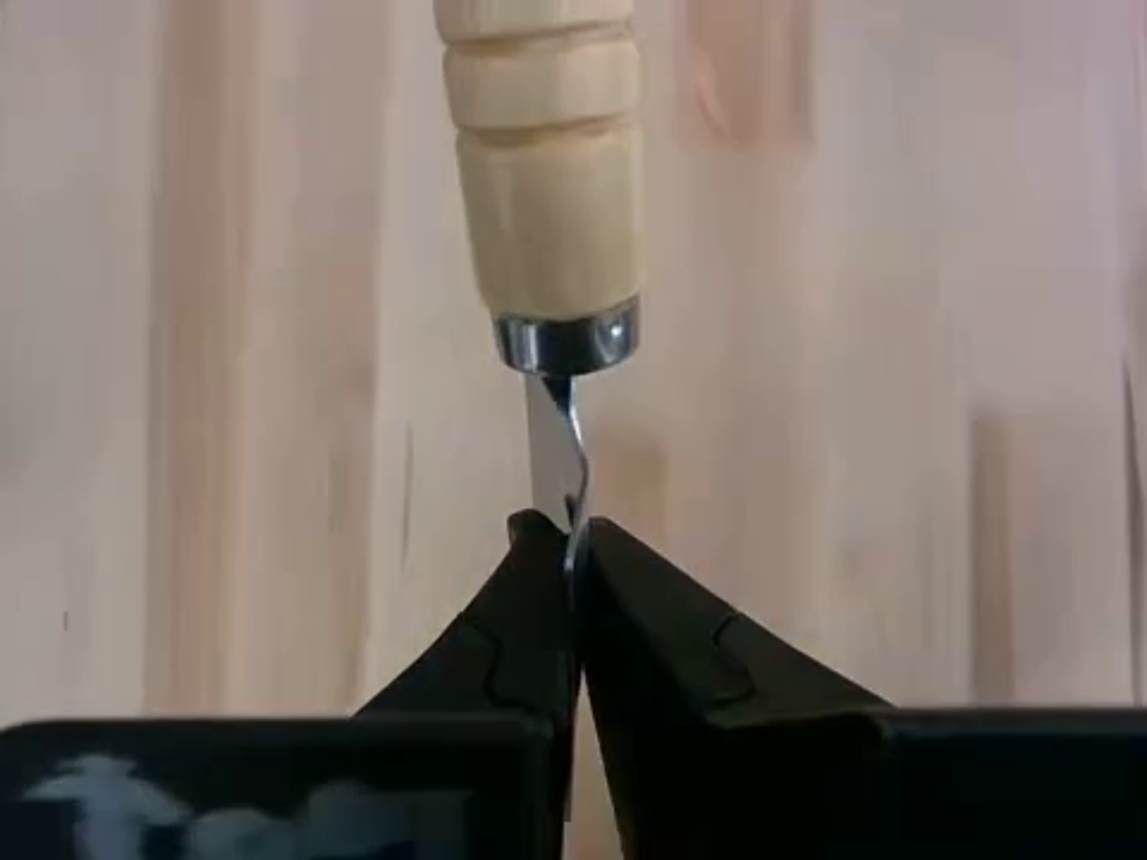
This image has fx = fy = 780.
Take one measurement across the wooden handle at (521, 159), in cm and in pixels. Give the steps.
Physical span ≈ 1.9 cm
Opposite edges: (459, 160), (638, 158)
Apparent span = √((638 - 459)² + (160 - 158)²) = 179 px
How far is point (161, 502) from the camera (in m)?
0.244
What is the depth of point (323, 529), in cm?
23.9
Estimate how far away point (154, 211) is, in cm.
25.1
